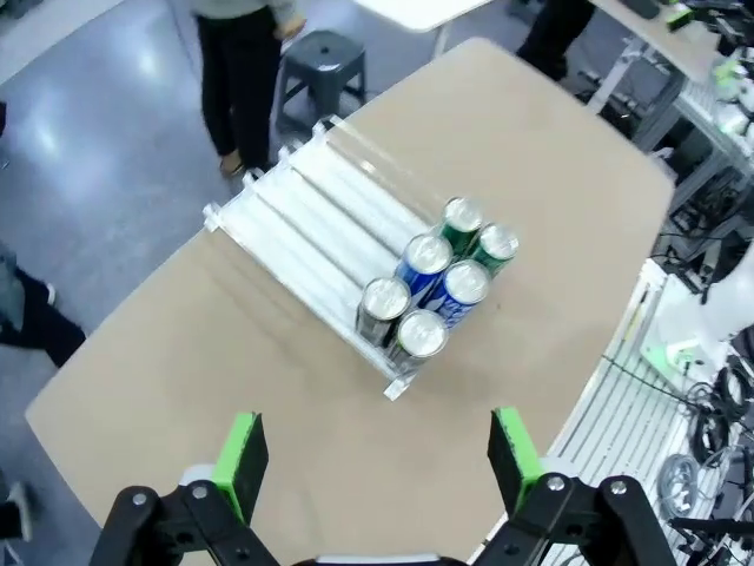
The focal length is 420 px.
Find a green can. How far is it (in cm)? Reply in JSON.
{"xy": [496, 247], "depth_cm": 48.8}
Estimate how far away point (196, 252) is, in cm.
58.7
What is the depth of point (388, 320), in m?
0.46
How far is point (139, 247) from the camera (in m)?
1.51
